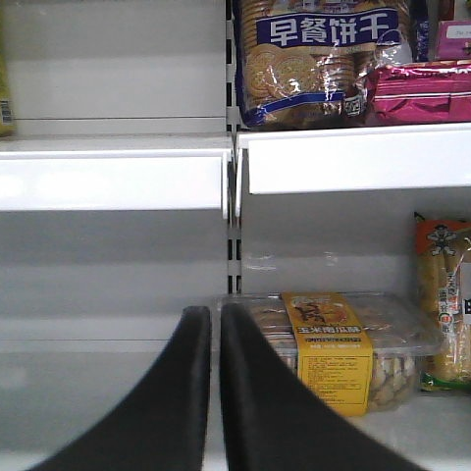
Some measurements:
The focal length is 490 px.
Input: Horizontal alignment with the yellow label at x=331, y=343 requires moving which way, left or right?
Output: Right, as far as I can tell.
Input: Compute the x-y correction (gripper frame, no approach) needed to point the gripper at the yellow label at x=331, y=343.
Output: Go 0.119 metres right and 0.212 metres down.
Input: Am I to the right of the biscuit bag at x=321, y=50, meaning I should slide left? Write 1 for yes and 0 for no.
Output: 0
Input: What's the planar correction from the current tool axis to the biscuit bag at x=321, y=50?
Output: Move the gripper 0.111 metres right and 0.053 metres up.
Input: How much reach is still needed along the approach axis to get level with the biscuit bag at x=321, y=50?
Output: 0.399 metres.
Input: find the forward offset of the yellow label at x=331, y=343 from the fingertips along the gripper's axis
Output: Roughly 0.294 metres ahead of the tips.
